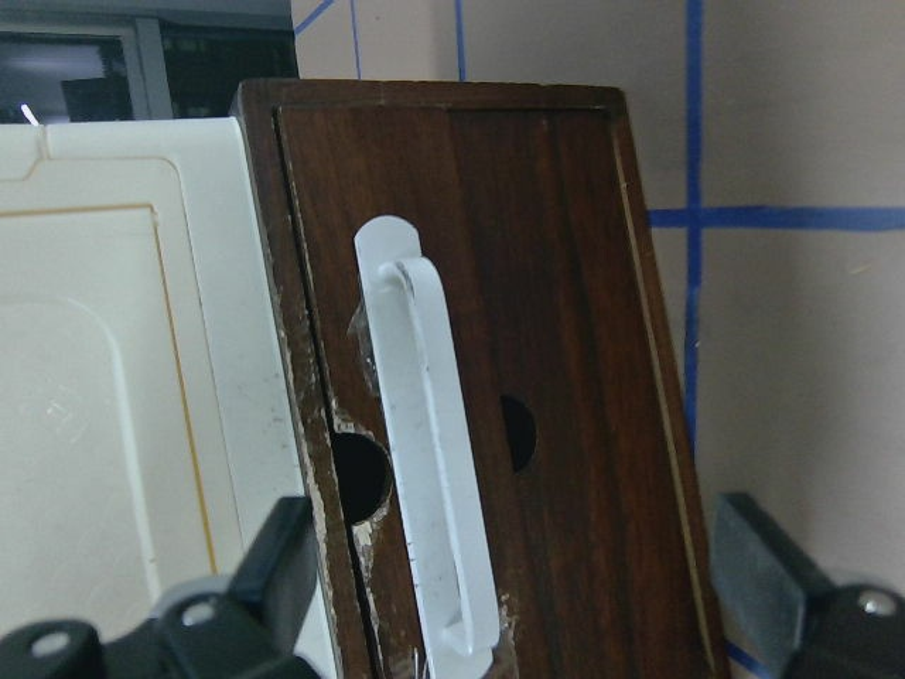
you need to point at the long white bar handle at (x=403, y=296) - up or down in your camera picture? Up
Compared with the jaws, is the long white bar handle on the left or the right? Left
How far must I push the gripper forward so the fingertips line up with the long white bar handle? 5.0 inches
